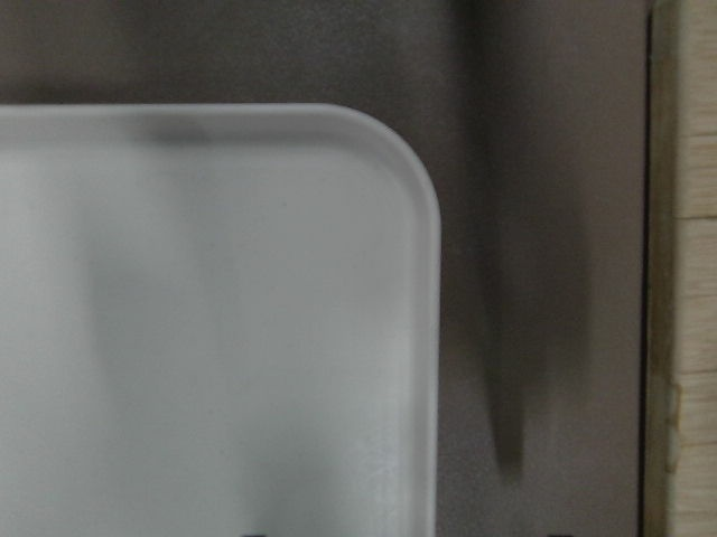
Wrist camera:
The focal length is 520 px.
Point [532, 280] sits 16.1 centimeters from the camera.
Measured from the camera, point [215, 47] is 14.9 centimeters away.
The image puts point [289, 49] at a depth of 15.0 centimeters.
